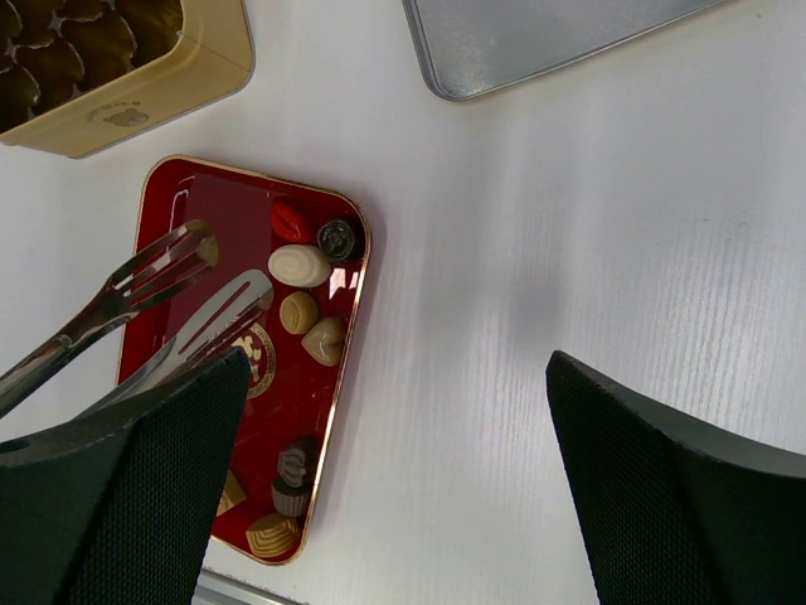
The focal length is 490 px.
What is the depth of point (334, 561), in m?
0.320
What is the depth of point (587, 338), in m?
0.257
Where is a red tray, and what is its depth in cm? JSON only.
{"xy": [292, 402], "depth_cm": 31.6}
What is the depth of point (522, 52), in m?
0.252
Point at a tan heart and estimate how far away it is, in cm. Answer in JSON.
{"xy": [325, 337], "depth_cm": 29.3}
